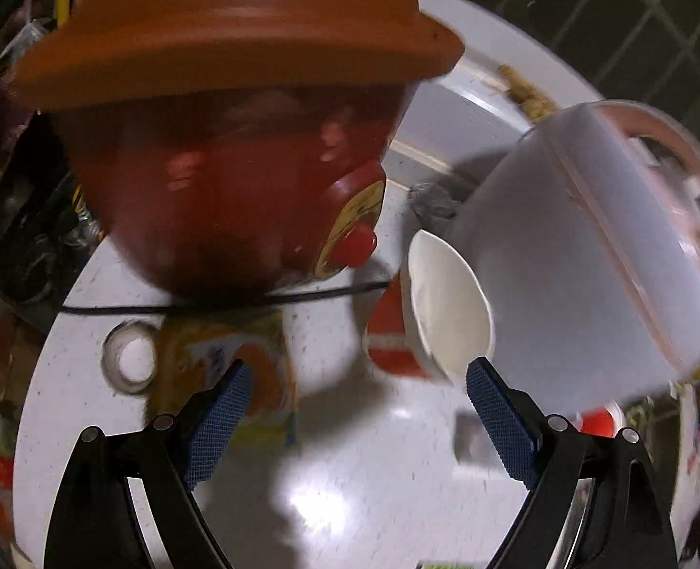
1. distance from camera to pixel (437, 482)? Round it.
18 centimetres.
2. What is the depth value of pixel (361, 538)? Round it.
15 centimetres.
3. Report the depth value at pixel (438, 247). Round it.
17 centimetres.
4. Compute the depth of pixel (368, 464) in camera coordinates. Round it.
18 centimetres.
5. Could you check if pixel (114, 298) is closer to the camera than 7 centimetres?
No.
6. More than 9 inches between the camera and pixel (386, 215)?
Yes.
